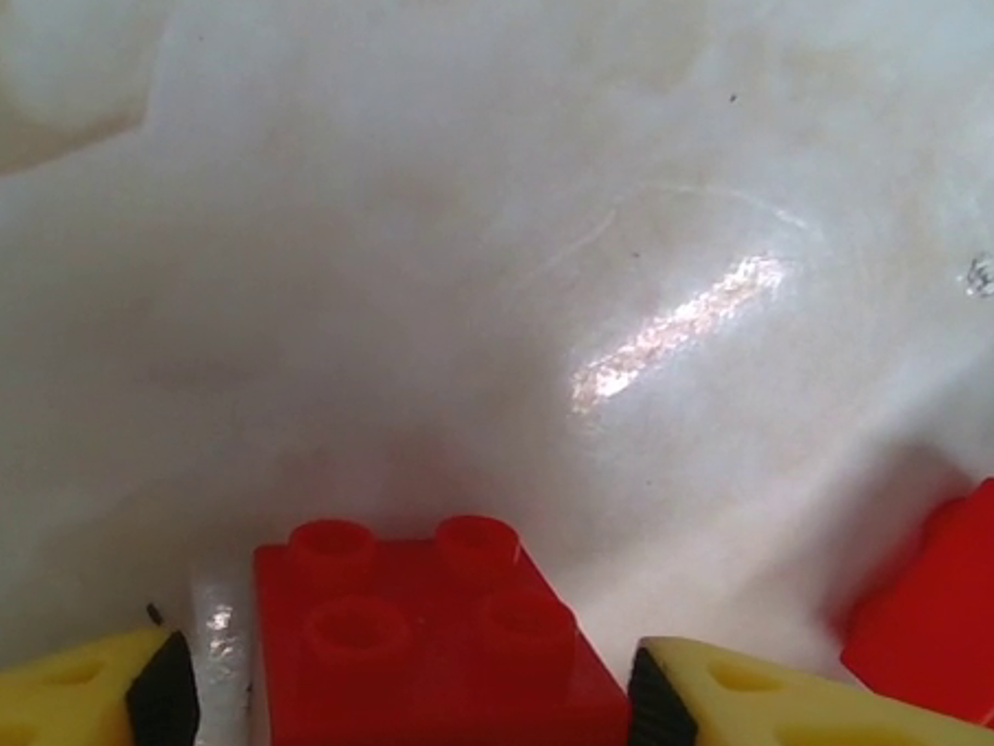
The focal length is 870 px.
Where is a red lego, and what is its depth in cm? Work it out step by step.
Location: (439, 736)
Endpoints: (257, 697), (624, 697)
Apparent size = 624 - 257 = 367 px
Physical size ≈ 3.2 cm
Distance from the camera = focal length × physical size / apparent size = 870 × 3.2 / 367 = 7.6 cm
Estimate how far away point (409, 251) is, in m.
0.092
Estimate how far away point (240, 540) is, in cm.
9.8
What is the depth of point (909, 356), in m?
0.110
